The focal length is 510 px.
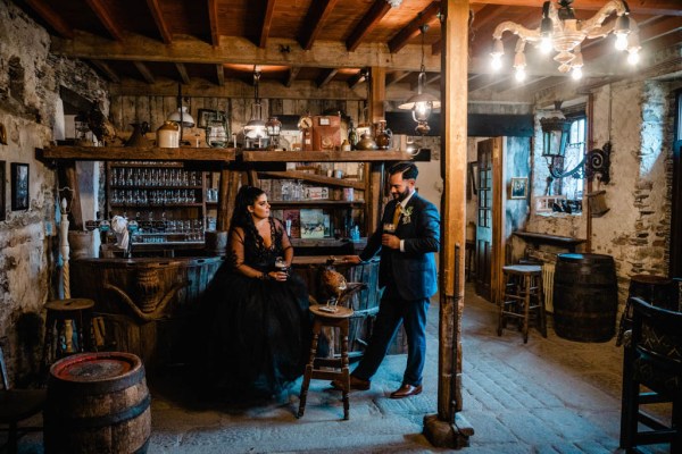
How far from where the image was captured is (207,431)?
11.5ft

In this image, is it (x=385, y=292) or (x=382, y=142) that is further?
(x=382, y=142)

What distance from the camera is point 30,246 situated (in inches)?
185

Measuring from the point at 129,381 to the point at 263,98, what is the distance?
6330 mm

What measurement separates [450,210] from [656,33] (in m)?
3.39

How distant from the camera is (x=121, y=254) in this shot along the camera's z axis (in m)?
6.62

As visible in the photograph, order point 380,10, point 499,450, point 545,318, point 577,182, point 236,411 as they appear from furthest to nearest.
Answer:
point 577,182, point 545,318, point 380,10, point 236,411, point 499,450

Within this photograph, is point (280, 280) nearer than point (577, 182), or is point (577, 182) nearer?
point (280, 280)

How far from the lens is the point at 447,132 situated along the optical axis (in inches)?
132

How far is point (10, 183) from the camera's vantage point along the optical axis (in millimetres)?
4281

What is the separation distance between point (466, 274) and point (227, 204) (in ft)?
18.7

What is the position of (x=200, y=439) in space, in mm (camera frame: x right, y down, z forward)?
(-934, 1417, 3391)

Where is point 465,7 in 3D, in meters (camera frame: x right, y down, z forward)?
(0.82, -1.44, 3.35)

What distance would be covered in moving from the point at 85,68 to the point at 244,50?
2452 millimetres

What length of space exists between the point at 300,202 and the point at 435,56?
317 centimetres

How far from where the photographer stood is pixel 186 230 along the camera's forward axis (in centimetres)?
775

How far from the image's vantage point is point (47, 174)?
202 inches

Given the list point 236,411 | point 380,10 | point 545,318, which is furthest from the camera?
point 545,318

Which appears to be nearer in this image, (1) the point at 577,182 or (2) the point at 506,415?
(2) the point at 506,415

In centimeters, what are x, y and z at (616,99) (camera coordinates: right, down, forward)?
(330, -153, 611)

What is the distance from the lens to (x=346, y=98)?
8180mm

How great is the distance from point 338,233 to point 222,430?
197 inches

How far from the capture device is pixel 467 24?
3.38 m
